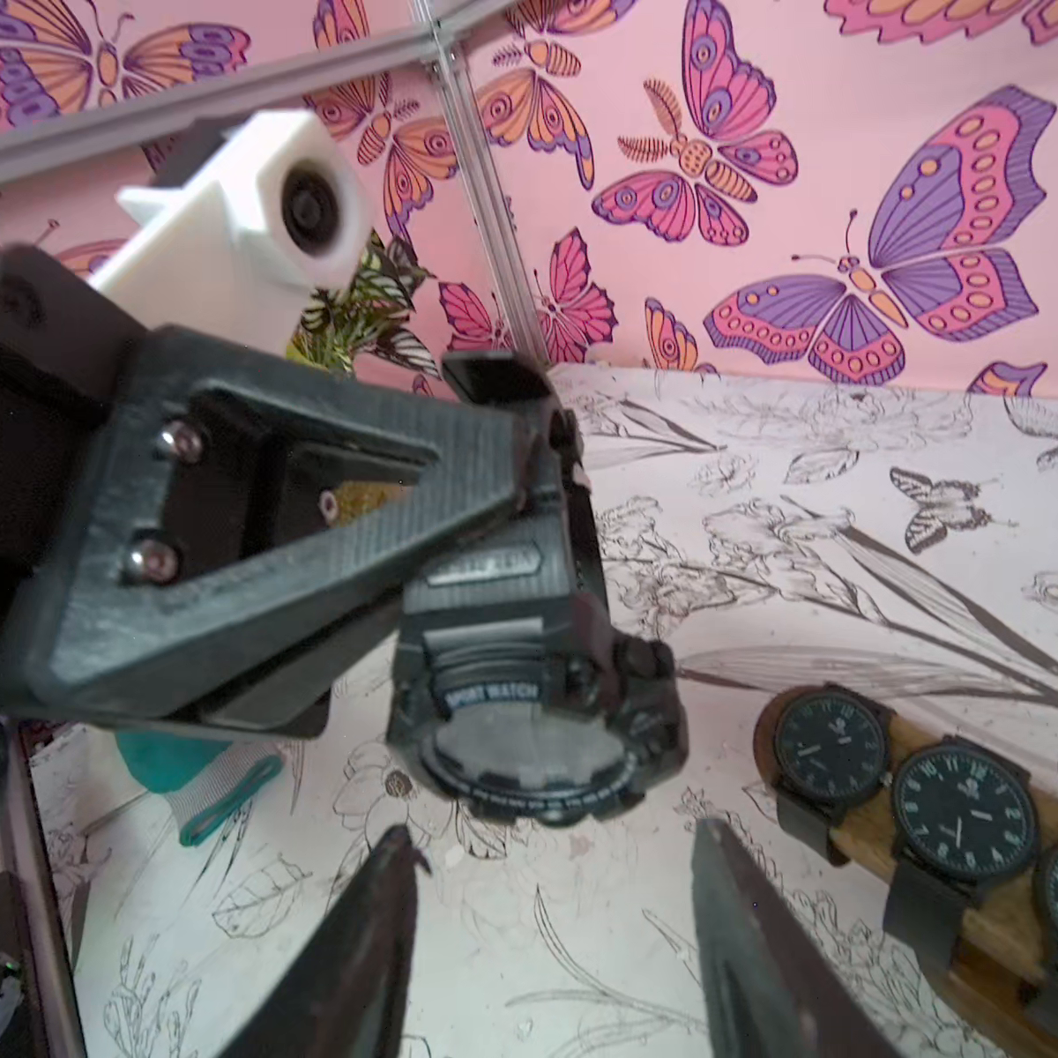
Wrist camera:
Let me know the depth of the wooden stand at <977, 975>. I need it in mm. Tell me briefly.

Depth: 203 mm.

Let me know the depth of the chunky black watch at <830, 729>. I need it in mm. Tell me briefly.

Depth: 226 mm.

What's the real length of the chunky black watch at <830, 729>, longest dimension, in mm? Tell me briefly.

Best guess, 57 mm.

